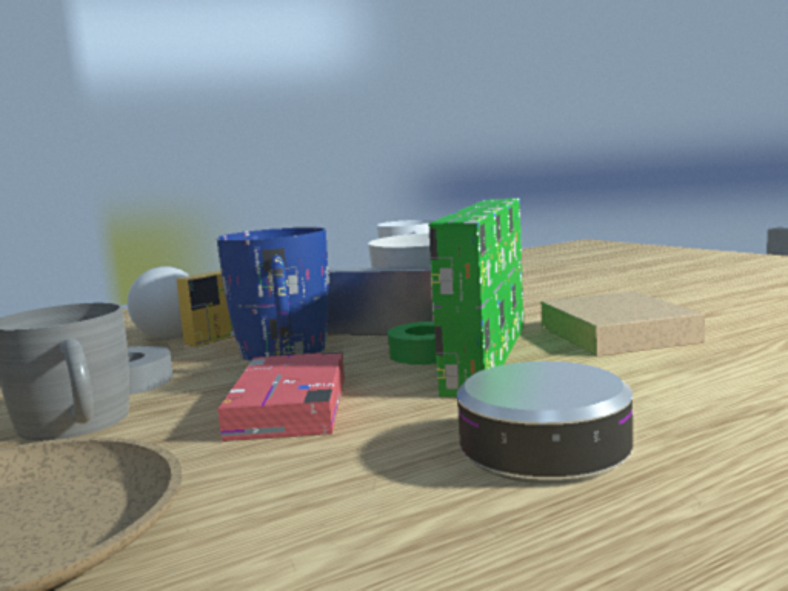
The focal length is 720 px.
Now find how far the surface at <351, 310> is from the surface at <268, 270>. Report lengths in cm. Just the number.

11

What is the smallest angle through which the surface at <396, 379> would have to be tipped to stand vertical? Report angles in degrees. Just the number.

90

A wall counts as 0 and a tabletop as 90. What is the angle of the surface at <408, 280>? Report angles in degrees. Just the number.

0

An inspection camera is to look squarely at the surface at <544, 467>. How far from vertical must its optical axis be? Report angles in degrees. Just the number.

90

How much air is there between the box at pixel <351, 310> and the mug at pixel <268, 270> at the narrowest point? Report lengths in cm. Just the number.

1

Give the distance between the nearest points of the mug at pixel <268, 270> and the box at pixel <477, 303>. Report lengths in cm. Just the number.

11

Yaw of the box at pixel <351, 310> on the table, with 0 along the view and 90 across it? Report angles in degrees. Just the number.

71

